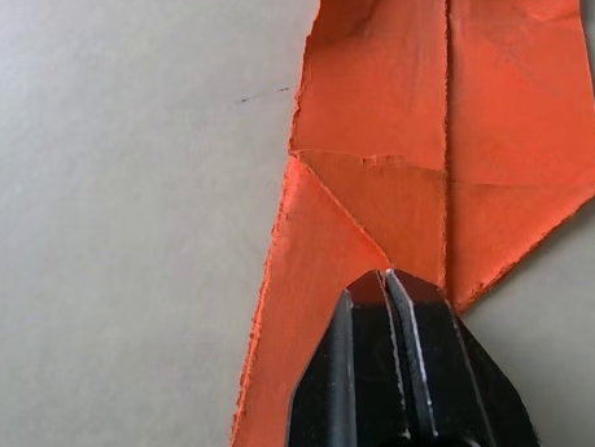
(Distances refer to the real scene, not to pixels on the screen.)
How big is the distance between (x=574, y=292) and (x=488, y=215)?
0.078 feet

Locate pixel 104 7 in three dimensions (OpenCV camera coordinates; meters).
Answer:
(-0.061, -0.069, 0.173)

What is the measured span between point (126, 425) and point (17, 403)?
0.03 meters

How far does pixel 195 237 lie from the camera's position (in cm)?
12.0

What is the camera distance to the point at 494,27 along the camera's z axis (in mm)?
138

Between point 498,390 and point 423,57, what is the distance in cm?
9.9

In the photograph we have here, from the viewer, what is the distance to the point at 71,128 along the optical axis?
14.7cm

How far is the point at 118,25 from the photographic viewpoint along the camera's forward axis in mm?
167

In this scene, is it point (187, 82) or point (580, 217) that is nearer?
point (580, 217)

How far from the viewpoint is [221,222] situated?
12.1cm

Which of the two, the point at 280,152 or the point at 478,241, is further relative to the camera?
the point at 280,152

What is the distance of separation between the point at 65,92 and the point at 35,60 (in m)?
0.02

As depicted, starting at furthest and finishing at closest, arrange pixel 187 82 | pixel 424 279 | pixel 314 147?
pixel 187 82 → pixel 314 147 → pixel 424 279

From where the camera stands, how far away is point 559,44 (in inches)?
5.13

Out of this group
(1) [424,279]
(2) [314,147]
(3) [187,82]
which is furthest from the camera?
(3) [187,82]

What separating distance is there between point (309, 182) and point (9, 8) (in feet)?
0.43

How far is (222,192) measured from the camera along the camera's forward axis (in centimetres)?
12.6

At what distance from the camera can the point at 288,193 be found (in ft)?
0.39

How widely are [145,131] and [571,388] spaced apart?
4.65 inches

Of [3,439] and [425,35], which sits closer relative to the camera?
[3,439]

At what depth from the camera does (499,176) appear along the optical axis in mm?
113

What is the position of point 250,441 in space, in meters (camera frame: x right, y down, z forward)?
(-0.008, 0.039, 0.091)

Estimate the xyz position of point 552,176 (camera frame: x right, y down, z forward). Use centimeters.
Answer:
(5.7, -1.1, 11.0)
